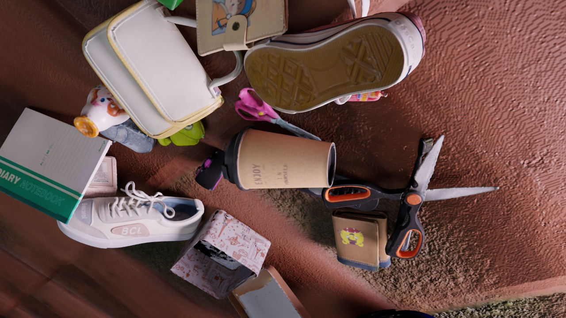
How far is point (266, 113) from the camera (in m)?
0.56
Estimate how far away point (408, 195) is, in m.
0.54
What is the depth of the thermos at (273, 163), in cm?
55.9
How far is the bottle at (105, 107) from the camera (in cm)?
58.3
